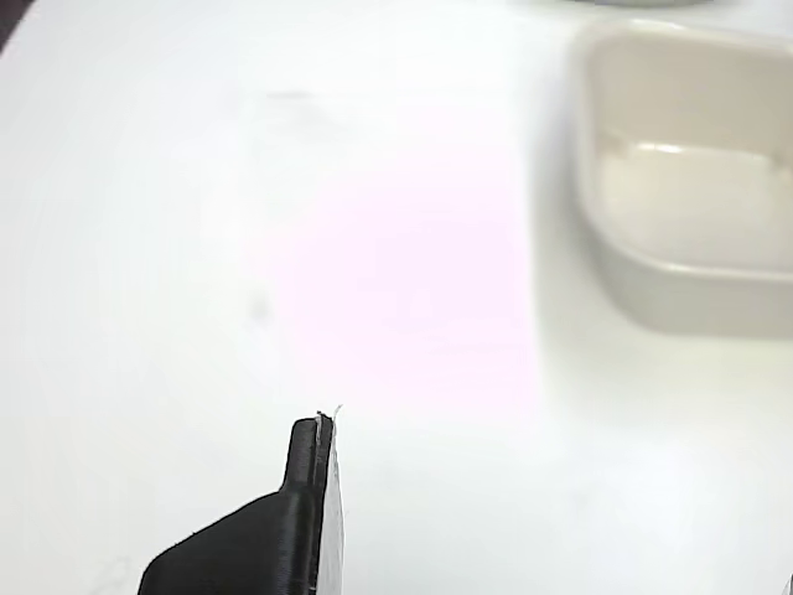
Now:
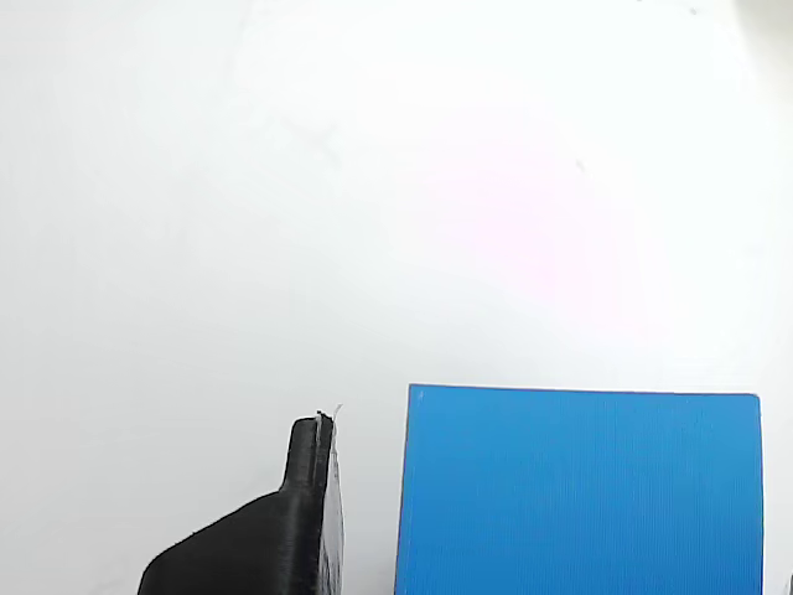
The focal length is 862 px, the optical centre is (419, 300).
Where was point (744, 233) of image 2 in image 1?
[480, 528]
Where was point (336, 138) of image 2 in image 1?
[202, 466]
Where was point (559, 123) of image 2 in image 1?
[351, 452]
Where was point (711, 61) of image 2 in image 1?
[480, 384]
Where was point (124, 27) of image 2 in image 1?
[65, 364]
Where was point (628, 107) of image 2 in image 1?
[404, 434]
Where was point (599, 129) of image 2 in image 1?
[379, 455]
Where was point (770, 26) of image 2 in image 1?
[542, 339]
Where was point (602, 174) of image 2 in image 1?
[377, 490]
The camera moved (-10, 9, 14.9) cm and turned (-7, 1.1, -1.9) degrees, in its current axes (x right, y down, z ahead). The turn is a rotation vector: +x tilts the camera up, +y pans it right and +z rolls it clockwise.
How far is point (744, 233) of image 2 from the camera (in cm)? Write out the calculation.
Same point in image 1: (480, 528)
Lens distortion: too large to triangulate
Depth by eye ≈ 29.4 cm
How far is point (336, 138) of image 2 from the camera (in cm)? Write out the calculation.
Same point in image 1: (202, 466)
Lens distortion: too large to triangulate
Depth by eye ≈ 30.5 cm
